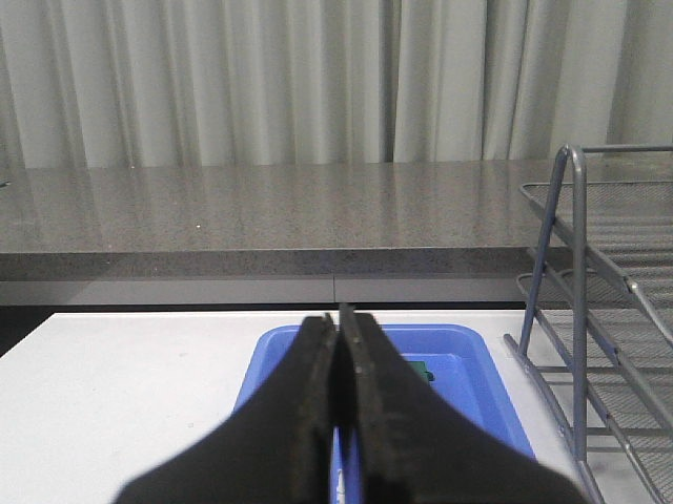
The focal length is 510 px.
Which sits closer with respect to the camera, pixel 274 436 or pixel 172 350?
pixel 274 436

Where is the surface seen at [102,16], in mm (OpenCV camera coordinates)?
(-542, -492, 1202)

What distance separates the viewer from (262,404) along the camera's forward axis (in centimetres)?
8.0

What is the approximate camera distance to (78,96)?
1239mm

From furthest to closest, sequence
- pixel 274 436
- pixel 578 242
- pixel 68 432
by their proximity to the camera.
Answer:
1. pixel 68 432
2. pixel 578 242
3. pixel 274 436

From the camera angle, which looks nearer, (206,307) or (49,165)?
(206,307)

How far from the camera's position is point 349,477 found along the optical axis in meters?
0.10

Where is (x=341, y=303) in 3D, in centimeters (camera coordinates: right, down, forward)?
(0.6, 10.9, 74.2)

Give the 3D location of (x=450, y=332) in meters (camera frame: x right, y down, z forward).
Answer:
(0.135, 0.124, 0.617)

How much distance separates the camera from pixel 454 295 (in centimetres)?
74.0

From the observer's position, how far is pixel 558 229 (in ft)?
1.61

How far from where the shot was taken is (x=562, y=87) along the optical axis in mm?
1201

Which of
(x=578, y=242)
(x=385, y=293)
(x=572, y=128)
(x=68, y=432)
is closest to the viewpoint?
(x=578, y=242)

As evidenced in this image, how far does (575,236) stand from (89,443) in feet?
1.60

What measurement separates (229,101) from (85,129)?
359 millimetres

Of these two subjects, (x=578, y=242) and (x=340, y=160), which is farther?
(x=340, y=160)

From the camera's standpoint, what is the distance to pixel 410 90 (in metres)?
1.19

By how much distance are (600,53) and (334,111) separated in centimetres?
59.8

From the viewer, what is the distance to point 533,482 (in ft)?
0.19

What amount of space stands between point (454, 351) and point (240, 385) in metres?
0.25

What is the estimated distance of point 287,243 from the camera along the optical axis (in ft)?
2.44

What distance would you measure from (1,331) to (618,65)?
1289mm

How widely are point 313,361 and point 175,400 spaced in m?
0.52
